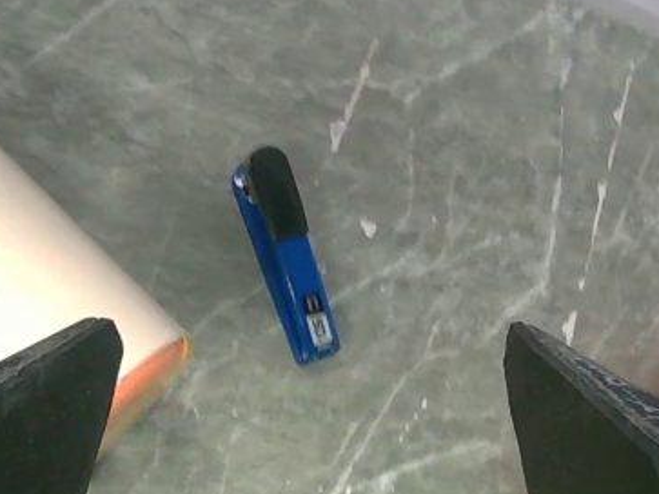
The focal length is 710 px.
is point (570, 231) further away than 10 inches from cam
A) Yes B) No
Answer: A
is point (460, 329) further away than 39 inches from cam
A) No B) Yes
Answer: A
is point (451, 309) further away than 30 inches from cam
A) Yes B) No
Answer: B
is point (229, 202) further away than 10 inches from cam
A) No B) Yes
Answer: B
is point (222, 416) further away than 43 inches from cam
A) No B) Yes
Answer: A
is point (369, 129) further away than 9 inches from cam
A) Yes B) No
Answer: A
